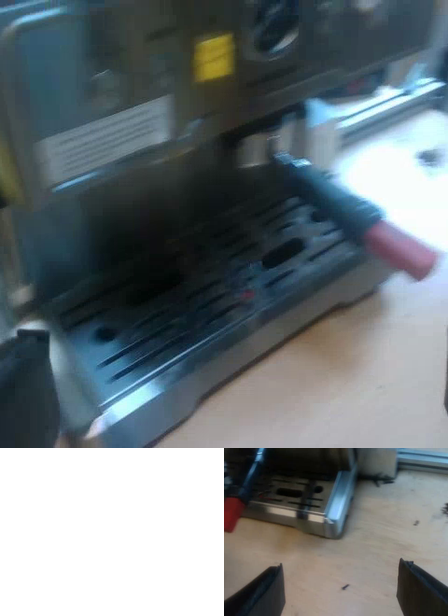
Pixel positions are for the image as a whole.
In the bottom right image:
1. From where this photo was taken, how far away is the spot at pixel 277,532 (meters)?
0.450 m
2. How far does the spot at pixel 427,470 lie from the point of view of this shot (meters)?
0.463 m
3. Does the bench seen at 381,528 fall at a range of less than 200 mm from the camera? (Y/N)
N
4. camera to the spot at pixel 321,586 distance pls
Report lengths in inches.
15.0 in
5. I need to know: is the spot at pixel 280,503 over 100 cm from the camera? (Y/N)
N
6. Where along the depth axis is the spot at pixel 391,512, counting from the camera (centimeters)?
43.2 cm
